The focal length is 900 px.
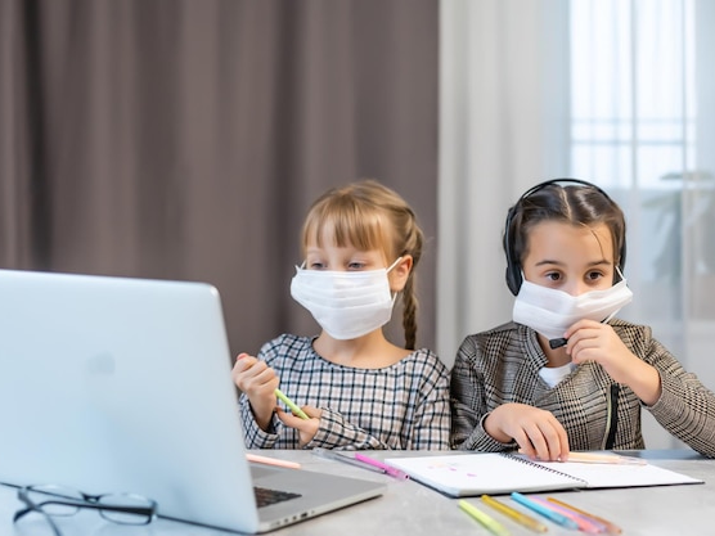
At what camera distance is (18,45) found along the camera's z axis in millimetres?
2009

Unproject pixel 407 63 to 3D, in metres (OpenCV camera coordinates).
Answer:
(0.11, -0.46, 2.03)

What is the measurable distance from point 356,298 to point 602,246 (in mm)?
424

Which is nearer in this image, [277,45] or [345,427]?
[345,427]

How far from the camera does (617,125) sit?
6.74 ft

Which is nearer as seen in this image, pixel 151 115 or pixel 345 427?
pixel 345 427

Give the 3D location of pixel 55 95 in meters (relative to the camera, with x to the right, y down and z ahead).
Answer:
(-0.69, -0.39, 2.04)

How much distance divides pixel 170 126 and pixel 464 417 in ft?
3.21

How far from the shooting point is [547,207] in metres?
1.56

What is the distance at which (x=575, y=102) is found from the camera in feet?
6.77

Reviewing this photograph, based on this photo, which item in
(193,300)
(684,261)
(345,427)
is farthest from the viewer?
(684,261)

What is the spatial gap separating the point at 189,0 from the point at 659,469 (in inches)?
57.6

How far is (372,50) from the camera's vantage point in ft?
6.70

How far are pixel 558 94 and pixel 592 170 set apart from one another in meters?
0.19

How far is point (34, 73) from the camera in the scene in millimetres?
2052

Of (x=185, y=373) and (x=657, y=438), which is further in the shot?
(x=657, y=438)

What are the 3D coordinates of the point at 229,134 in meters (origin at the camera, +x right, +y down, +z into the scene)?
(-0.29, -0.31, 2.05)

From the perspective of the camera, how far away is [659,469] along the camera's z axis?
1128mm

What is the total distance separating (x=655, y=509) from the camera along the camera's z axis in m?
0.92

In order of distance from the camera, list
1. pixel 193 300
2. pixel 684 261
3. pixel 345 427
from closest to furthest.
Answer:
pixel 193 300, pixel 345 427, pixel 684 261

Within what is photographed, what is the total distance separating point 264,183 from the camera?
2052 millimetres

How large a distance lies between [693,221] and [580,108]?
36 centimetres

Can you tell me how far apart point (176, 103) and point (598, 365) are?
1.12 metres
